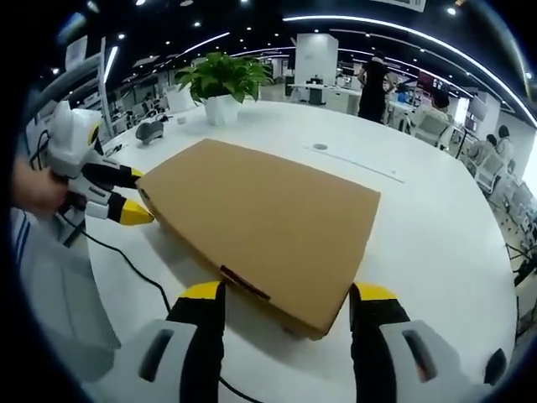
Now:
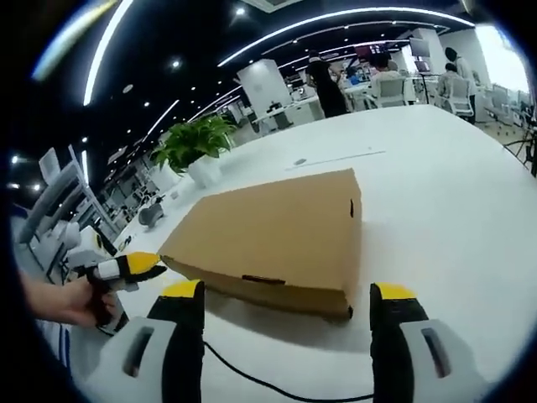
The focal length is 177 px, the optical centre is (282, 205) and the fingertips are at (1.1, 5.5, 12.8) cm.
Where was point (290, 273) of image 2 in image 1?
[275, 287]
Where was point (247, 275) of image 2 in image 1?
[228, 269]
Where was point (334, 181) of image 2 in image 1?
[359, 198]
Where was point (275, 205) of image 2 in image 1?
[286, 191]
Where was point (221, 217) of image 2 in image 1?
[219, 173]
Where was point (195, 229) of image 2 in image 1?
[185, 173]
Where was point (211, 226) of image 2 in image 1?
[205, 178]
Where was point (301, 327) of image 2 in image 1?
[259, 325]
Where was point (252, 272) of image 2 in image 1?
[233, 268]
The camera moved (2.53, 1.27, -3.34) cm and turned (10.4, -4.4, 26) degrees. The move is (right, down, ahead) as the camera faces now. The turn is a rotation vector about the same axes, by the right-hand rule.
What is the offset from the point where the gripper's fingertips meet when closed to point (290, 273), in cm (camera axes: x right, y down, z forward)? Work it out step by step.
In image 1: (275, 287)
Lens distortion: small
With the camera's turn undone = (275, 287) rotated by (-10.4, 4.4, -26) degrees = (337, 321)
Parallax in y = 321 - 273 = 48 px
Pixels from centre = 321 - 205 = 116 px
Depth = (focal length * move down - pixels from centre * move ahead) / parallax = (177 * 1.27 - 116 * (-3.34)) / 48 = (224.79 - (-387.44)) / 48 = 612.23 / 48 = 12.8 cm
Right of the camera ~ 0.6 cm
Down from the camera ~ 5.2 cm
From the fingertips = (right, down, depth) - fingertips = (0.6, 5.2, 12.8) - (1.1, 5.5, 12.8) = (-0.5, -0.3, 0.0) cm
Between the fingers? yes
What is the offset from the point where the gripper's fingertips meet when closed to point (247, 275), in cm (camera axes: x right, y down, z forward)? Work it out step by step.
In image 1: (228, 269)
Lens distortion: small
With the camera's turn undone = (228, 269) rotated by (-10.4, 4.4, -26) degrees = (281, 322)
Parallax in y = 322 - 275 = 47 px
Pixels from centre = 322 - 205 = 117 px
Depth = (focal length * move down - pixels from centre * move ahead) / parallax = (177 * 1.27 - 117 * (-3.34)) / 47 = (224.79 - (-390.78)) / 47 = 615.57 / 47 = 13.1 cm
Right of the camera ~ -2.7 cm
Down from the camera ~ 5.6 cm
From the fingertips = (right, down, depth) - fingertips = (-2.7, 5.6, 13.1) - (1.1, 5.5, 12.8) = (-3.8, 0.1, 0.3) cm
Between the fingers? maybe
